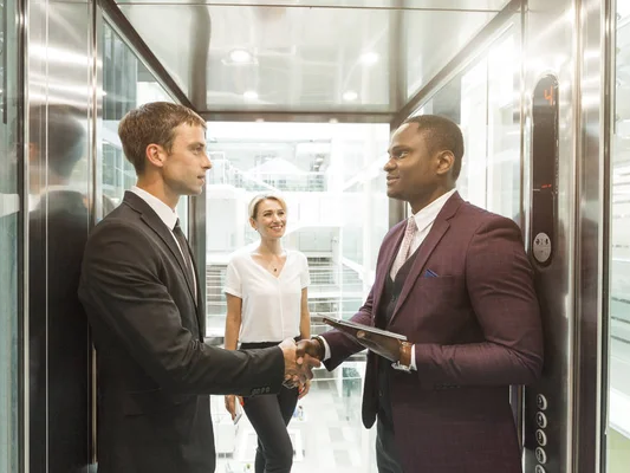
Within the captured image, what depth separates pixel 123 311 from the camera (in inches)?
47.2

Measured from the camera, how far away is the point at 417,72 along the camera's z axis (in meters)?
2.40

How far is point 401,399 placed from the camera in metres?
1.42

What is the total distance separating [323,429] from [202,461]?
214 centimetres

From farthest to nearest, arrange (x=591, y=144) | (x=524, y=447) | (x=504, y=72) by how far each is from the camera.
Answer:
1. (x=504, y=72)
2. (x=524, y=447)
3. (x=591, y=144)

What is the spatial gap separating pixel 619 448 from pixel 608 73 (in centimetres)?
96

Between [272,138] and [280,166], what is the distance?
0.19 m

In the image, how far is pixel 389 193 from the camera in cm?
168

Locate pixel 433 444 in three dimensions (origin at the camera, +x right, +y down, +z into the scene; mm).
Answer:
(338, 595, 1369)

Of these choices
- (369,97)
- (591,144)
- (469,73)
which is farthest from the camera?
(369,97)

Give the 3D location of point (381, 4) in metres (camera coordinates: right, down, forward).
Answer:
(0.23, -0.83, 1.69)

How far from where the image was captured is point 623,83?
1.20 metres

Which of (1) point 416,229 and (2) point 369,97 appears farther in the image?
(2) point 369,97

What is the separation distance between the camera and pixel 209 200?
319 cm

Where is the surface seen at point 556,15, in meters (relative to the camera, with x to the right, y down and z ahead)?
(0.70, -0.64, 1.40)

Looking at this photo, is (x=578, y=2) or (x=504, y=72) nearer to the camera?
(x=578, y=2)

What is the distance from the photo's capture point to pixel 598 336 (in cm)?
125

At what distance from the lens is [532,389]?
1508mm

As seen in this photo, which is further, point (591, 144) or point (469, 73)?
point (469, 73)

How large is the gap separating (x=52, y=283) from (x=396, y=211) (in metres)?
2.30

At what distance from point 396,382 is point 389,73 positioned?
1616 millimetres

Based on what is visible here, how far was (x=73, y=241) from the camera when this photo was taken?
137cm

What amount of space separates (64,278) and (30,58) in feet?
1.91
